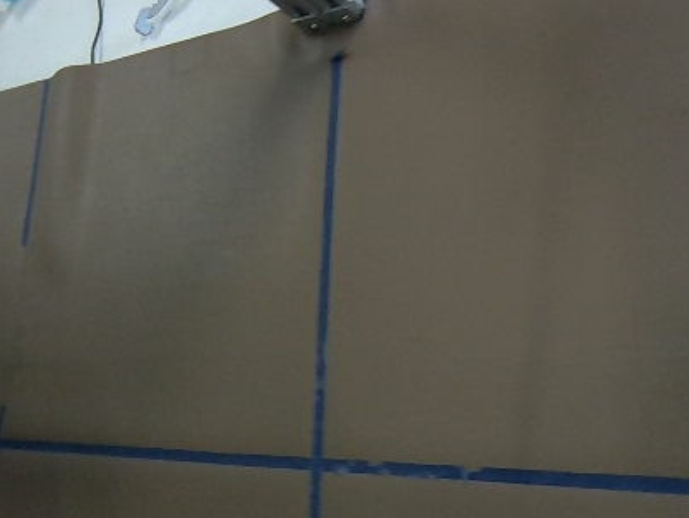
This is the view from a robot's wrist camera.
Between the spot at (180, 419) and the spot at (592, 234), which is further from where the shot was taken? The spot at (180, 419)
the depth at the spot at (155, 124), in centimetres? About 80.8 cm
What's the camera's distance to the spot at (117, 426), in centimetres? About 74.6 cm
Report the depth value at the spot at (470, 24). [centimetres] About 62.4 cm
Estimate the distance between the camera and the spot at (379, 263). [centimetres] About 62.3 cm
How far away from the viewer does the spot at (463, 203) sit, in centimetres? About 59.2 cm
